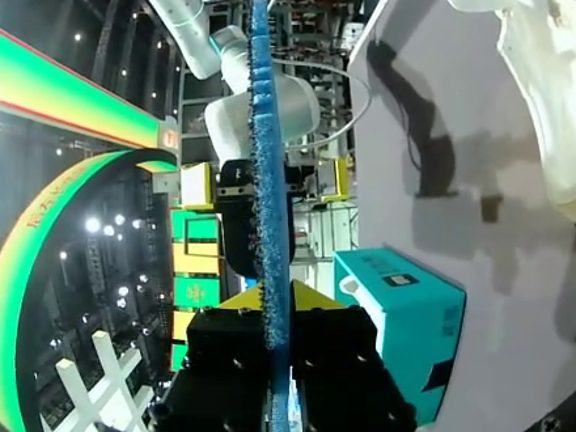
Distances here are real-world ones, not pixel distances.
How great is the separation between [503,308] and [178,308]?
316.38 inches

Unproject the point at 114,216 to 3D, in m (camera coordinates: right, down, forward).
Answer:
(-3.711, 0.123, 5.119)

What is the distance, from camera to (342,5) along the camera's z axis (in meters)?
2.241

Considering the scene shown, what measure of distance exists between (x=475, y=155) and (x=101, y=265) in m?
6.100

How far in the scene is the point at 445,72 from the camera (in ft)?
1.140

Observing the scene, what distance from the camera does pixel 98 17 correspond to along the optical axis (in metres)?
3.488

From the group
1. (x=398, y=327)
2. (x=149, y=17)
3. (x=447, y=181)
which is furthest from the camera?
(x=149, y=17)

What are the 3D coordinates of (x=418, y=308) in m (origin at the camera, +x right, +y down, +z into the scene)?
(0.181, 0.135, 0.346)

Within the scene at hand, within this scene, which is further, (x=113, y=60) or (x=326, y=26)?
(x=113, y=60)

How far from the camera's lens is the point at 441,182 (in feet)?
1.355

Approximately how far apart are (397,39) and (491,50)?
12.63 inches

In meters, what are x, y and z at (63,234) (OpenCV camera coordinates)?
(-3.928, 0.485, 3.683)

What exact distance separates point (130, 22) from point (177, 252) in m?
5.899

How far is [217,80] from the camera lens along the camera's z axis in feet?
7.210

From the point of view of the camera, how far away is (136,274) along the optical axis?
19.351 ft

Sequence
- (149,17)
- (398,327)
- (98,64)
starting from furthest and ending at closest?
(149,17) > (98,64) > (398,327)

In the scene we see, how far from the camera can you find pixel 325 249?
14.392ft

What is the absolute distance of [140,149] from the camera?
17.797 ft

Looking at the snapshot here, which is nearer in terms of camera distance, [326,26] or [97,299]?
[326,26]

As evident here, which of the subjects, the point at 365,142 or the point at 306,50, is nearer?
the point at 365,142

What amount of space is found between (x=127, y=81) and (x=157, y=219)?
3.502 metres

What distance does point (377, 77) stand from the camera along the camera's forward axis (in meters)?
0.649

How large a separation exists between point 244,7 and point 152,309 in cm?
699.4
